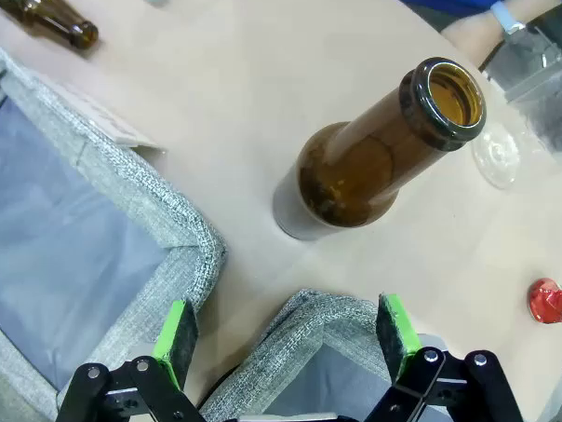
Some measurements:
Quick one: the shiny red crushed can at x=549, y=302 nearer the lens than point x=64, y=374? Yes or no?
no
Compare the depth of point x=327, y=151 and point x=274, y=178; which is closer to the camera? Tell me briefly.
Should be point x=327, y=151.
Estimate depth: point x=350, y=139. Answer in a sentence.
The camera is 13.6 cm from point x=350, y=139.
